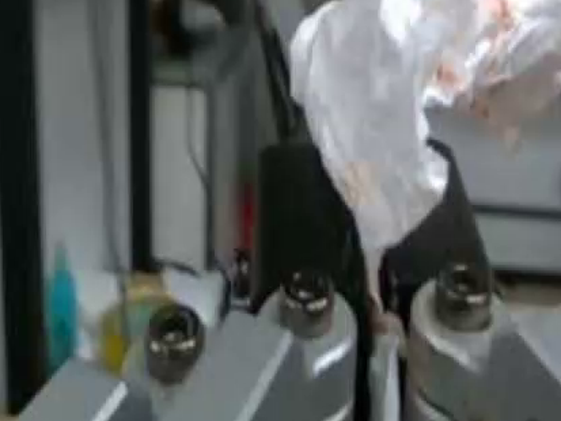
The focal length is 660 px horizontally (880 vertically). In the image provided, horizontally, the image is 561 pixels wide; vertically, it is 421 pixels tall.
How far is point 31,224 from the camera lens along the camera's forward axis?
0.791 m

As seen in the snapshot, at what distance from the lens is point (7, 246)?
0.797m

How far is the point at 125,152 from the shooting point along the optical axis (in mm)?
1321

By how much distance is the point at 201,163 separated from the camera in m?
1.739

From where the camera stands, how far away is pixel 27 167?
77.0 centimetres

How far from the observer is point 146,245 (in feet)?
4.549

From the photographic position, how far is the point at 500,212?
107.39 inches

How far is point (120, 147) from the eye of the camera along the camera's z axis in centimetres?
128.2

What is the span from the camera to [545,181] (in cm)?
269.9
